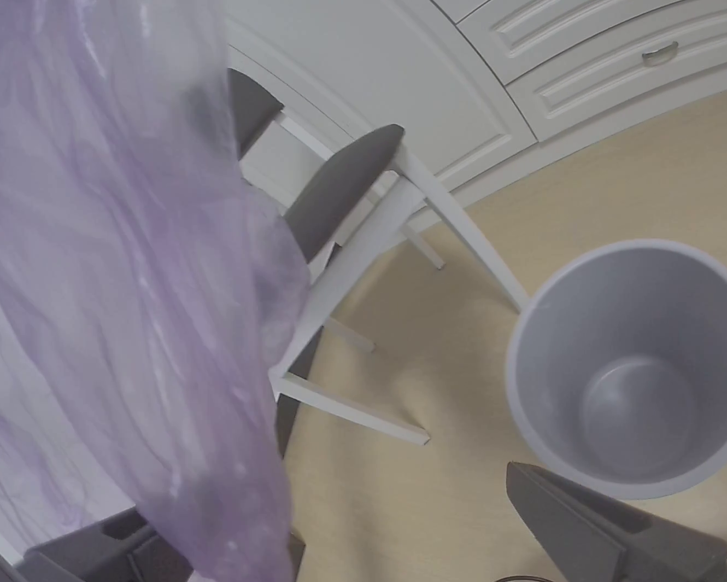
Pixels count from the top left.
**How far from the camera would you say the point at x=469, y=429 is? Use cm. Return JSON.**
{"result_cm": 48.1}

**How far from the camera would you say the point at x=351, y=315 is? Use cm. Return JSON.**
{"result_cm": 110.8}

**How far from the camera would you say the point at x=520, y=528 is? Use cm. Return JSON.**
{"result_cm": 30.3}

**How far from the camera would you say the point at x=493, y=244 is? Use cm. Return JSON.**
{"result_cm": 71.8}

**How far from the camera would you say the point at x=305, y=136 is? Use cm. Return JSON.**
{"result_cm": 60.0}

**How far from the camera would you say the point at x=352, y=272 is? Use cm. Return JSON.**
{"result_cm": 35.4}

